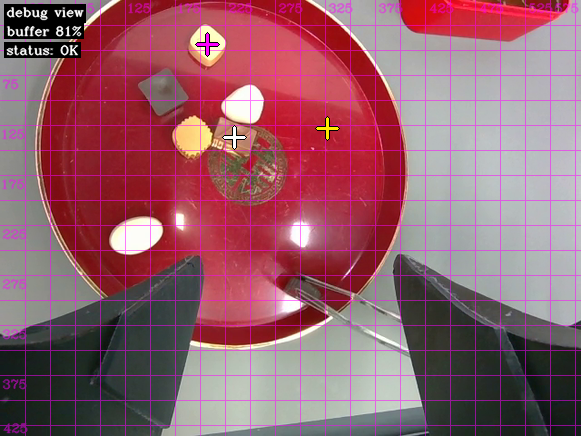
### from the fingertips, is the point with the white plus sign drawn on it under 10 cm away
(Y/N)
N

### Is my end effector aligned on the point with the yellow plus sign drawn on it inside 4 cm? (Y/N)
N

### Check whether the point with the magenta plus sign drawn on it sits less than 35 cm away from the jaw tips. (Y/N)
Y

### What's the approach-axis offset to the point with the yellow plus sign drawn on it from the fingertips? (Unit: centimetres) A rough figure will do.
20 cm

